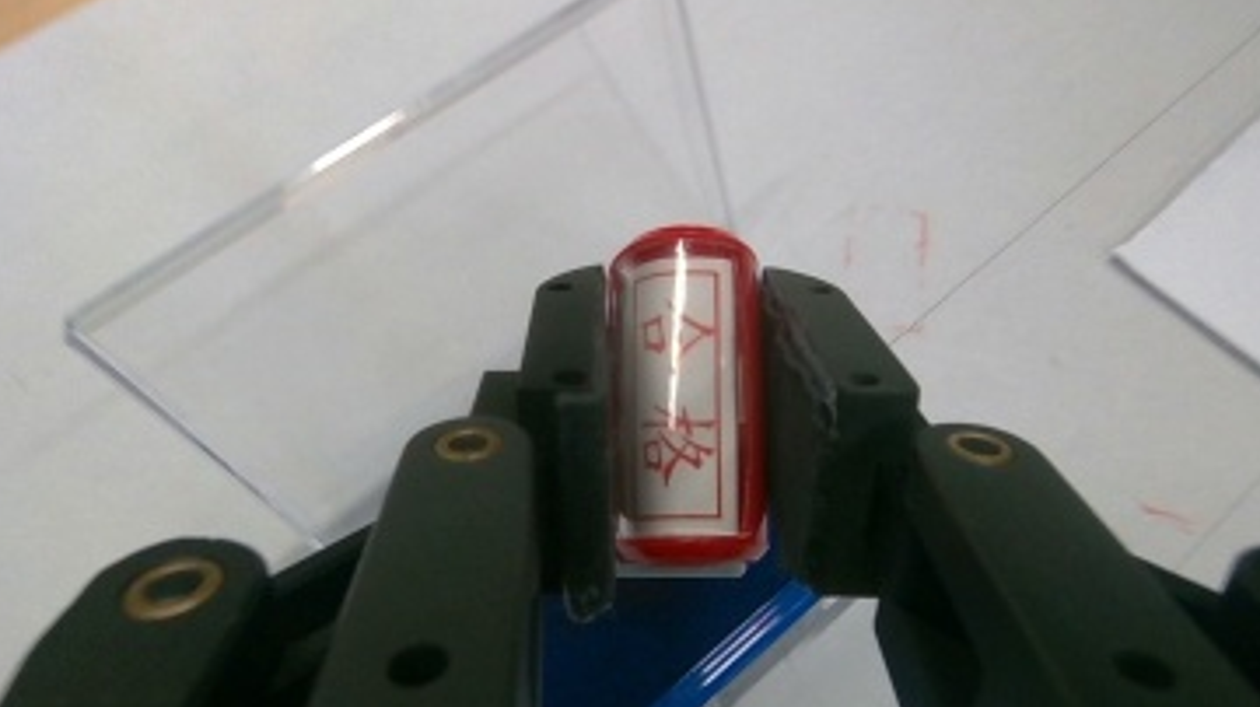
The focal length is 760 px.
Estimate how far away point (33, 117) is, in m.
0.268
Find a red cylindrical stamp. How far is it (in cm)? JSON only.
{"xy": [684, 274], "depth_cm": 10.5}
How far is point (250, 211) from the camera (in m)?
0.139
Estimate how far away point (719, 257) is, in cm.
10.6
